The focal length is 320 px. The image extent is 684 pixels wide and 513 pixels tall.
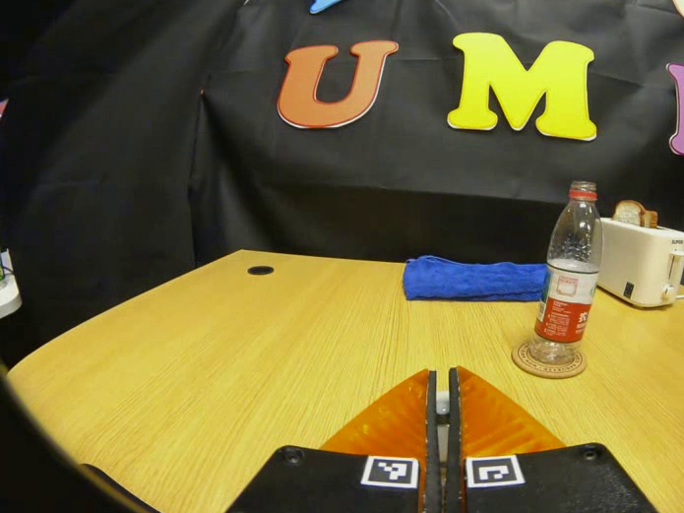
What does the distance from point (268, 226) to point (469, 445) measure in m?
0.796

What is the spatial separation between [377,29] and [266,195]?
0.579m

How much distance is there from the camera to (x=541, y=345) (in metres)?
0.278

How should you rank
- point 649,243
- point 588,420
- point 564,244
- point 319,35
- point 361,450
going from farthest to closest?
point 319,35
point 649,243
point 564,244
point 588,420
point 361,450

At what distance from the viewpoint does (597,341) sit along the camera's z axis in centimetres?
29.1

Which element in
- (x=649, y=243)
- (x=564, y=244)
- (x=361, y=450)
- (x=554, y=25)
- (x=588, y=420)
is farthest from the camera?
(x=554, y=25)

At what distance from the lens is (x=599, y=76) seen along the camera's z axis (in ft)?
1.377

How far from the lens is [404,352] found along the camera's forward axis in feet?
1.100

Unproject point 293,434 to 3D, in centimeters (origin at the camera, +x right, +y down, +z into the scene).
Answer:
(-5.1, 15.6, 21.2)

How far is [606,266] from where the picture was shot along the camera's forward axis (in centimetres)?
42.7

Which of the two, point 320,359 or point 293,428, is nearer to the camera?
point 293,428

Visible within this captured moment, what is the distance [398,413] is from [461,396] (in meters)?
0.030

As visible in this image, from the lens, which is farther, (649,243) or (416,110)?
(416,110)

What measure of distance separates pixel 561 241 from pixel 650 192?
519mm

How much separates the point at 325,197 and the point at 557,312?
1.916 feet

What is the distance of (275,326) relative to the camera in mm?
399

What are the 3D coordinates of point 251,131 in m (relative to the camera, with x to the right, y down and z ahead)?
(-0.268, -0.364, 0.768)

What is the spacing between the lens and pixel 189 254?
84.6 cm

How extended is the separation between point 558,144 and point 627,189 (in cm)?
20.5

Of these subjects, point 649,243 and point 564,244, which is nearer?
point 564,244

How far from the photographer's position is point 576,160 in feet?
1.648

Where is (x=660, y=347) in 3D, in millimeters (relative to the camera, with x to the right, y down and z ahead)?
(396, 150, 234)

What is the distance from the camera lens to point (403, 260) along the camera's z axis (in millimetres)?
707
